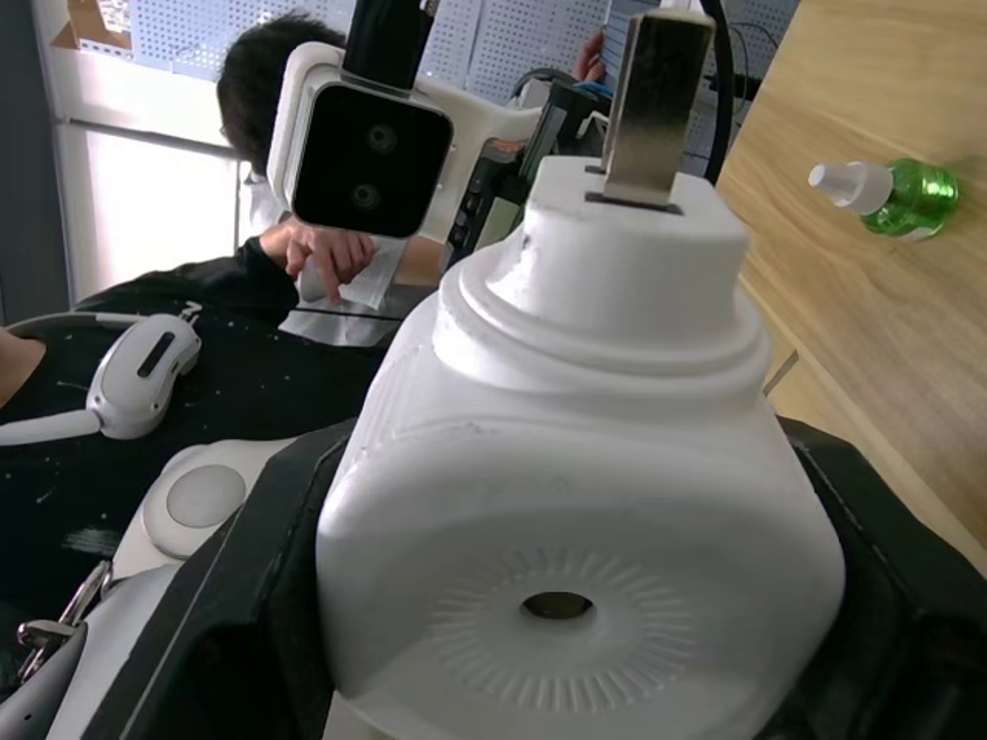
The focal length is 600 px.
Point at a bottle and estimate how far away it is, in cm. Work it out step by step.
Position in the image: (902, 199)
Endpoints: (883, 165), (883, 233)
Span in pixels = 233 - 165 = 68 px
Real span ≈ 4.0 cm
Distance from the camera = focal length × real span / span in pixels = 600 × 4.0 / 68 = 35.3 cm
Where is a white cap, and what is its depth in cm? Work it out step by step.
Position in the image: (858, 185)
Endpoints: (808, 179), (890, 192)
Span in pixels = √((890 - 808)² + (192 - 179)²) = 83 px
Real span ≈ 4.6 cm
Distance from the camera = focal length × real span / span in pixels = 600 × 4.6 / 83 = 33.3 cm
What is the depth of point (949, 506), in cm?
31.9
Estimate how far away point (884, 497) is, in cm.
6.8
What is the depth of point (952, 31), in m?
0.367
